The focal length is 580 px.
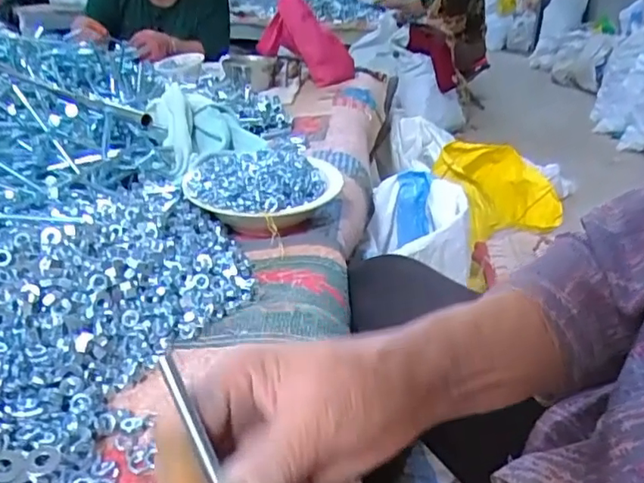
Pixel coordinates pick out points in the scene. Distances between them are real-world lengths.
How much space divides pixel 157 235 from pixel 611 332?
14.22 inches

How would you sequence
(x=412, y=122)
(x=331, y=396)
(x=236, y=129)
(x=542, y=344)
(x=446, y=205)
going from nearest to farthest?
(x=331, y=396) → (x=542, y=344) → (x=236, y=129) → (x=446, y=205) → (x=412, y=122)

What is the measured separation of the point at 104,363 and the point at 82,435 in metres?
0.07

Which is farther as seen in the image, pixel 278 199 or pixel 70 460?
pixel 278 199

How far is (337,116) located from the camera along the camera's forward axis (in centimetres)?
104.0

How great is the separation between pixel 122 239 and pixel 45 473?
0.21 meters

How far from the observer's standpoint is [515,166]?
1306mm

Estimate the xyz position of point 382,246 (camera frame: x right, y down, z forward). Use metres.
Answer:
(0.109, 0.009, 1.037)

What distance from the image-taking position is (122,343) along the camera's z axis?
42.5 cm

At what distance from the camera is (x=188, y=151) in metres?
0.68

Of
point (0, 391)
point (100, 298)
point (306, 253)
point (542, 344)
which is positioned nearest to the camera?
point (542, 344)

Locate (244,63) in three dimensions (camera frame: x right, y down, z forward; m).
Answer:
(-0.166, -0.384, 1.255)

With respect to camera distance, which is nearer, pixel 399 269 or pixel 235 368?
pixel 235 368

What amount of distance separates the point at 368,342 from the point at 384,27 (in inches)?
107.26

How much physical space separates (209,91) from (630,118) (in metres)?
2.14

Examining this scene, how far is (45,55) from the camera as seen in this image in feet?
2.53

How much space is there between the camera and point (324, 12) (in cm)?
269.4

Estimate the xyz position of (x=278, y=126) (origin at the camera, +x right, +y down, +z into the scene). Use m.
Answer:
(-0.072, -0.193, 0.971)

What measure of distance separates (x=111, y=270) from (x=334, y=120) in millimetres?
635

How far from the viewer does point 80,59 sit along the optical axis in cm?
78.3

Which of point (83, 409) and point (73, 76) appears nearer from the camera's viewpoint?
point (83, 409)

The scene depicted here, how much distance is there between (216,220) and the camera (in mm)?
611

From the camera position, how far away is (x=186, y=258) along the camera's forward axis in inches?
19.77
